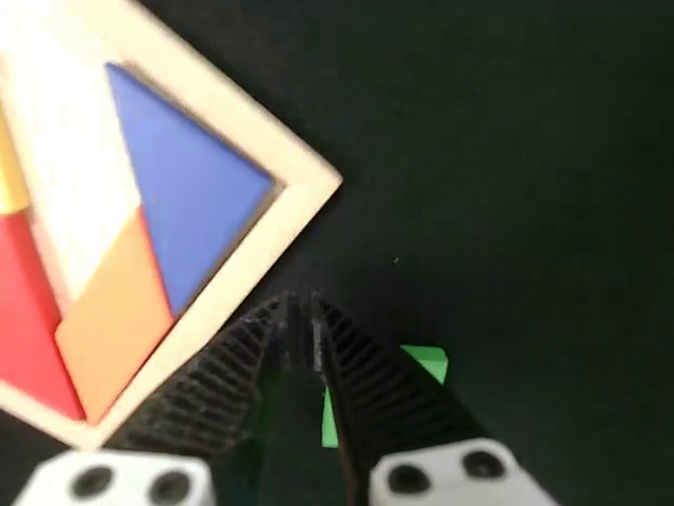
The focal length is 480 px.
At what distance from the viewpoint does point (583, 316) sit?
0.491ft

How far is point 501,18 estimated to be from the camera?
118 mm

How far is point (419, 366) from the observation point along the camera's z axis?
0.335 feet

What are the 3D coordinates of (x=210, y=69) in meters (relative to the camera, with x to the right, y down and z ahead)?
(-0.030, -0.044, 0.120)

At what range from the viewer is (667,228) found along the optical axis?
140 millimetres

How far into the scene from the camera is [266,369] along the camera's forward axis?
10.5 cm

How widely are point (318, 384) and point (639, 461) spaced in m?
0.12

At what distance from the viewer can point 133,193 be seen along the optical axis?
0.13 metres

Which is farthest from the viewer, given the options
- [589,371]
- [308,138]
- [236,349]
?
[589,371]

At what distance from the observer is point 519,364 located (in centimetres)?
15.6

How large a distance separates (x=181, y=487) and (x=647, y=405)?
159 mm

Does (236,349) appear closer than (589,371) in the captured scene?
Yes

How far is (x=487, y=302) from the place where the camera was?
0.15m

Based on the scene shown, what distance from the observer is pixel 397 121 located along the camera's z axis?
0.13 m

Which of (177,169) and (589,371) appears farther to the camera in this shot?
(589,371)

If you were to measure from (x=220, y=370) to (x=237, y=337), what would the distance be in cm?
1.1

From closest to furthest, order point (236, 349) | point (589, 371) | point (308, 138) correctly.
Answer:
point (236, 349), point (308, 138), point (589, 371)

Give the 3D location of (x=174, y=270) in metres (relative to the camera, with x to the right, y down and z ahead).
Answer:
(-0.043, 0.007, 0.132)

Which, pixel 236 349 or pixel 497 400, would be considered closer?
pixel 236 349

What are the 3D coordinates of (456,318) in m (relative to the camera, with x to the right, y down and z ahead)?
(0.039, 0.023, 0.149)

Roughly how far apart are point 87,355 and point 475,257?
0.385 ft

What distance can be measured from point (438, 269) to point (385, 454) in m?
0.07

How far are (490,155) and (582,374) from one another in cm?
8.2
